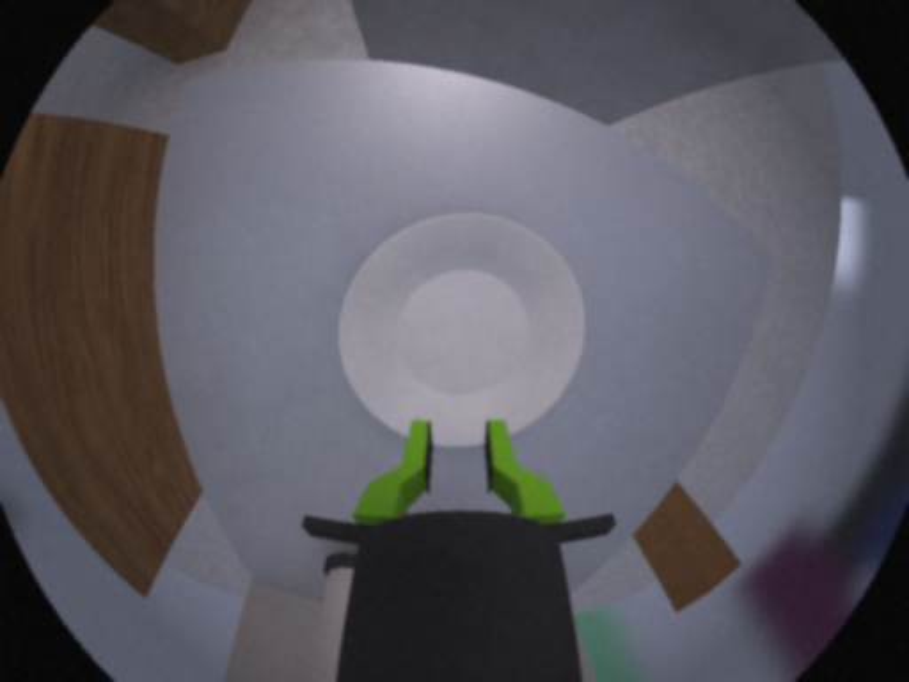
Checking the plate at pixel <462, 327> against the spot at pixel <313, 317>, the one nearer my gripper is the plate.
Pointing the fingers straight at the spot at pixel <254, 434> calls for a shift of 0.186 metres left and 0.079 metres down.
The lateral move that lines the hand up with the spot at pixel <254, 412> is 0.177 metres left.
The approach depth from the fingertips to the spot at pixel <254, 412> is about 0.057 metres.
